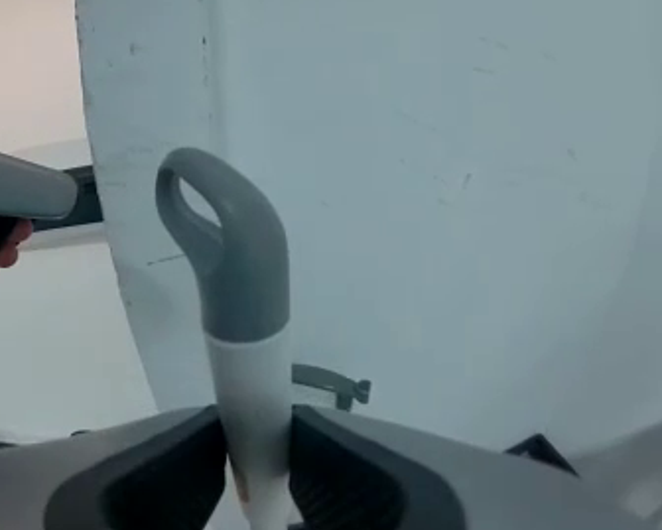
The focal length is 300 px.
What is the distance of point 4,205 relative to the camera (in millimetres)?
83

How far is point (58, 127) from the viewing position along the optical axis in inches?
15.20

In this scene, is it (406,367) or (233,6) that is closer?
(233,6)

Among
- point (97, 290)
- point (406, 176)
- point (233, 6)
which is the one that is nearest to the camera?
point (233, 6)

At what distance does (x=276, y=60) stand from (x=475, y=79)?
24.2cm

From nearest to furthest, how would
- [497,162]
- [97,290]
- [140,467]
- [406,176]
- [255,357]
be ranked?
[140,467] → [255,357] → [406,176] → [497,162] → [97,290]

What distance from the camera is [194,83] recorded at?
192 mm

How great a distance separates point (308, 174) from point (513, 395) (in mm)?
711

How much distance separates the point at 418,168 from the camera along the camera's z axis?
34.2 centimetres

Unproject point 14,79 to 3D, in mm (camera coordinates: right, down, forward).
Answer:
(-583, -371, 309)

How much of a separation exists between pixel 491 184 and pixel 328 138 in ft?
0.79

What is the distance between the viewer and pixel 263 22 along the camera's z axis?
0.742 ft

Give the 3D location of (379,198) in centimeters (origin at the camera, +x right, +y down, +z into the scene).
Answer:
(5.6, -7.5, 33.8)

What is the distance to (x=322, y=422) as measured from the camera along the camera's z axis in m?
0.09

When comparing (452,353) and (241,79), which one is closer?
(241,79)

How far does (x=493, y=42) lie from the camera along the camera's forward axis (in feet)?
1.03

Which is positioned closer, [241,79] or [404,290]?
[241,79]

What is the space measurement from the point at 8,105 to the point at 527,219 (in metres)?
0.95

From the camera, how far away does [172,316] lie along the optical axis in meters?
0.26

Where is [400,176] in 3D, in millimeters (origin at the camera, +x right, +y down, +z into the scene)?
(81, -99, 338)

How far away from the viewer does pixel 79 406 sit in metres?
0.60

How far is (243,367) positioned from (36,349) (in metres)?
0.84

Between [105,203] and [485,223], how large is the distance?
1.491 feet
